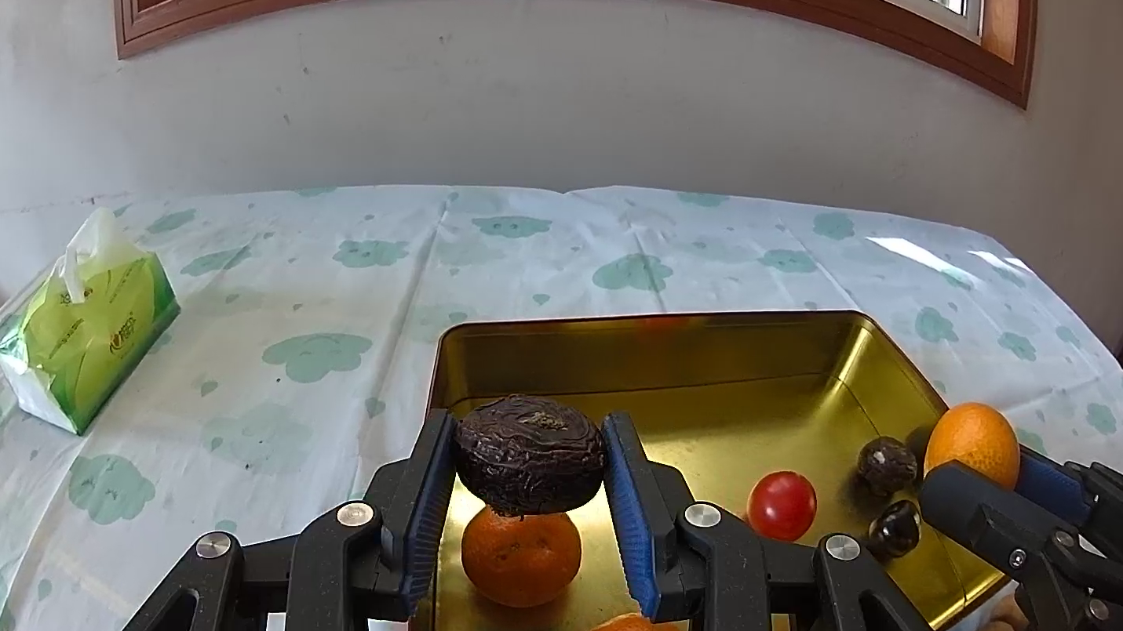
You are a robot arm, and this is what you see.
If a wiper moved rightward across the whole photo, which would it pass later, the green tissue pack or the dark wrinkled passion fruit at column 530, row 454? the dark wrinkled passion fruit
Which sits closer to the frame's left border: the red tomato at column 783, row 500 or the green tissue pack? the green tissue pack
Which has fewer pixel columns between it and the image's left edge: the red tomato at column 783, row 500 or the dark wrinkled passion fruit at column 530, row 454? the dark wrinkled passion fruit
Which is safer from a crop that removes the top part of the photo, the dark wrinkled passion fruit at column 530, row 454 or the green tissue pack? the dark wrinkled passion fruit
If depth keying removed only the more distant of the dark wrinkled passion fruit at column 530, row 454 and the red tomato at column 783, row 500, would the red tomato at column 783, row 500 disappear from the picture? yes
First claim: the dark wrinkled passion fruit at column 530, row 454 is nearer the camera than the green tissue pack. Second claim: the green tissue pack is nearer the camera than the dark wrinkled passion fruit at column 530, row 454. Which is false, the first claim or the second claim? the second claim
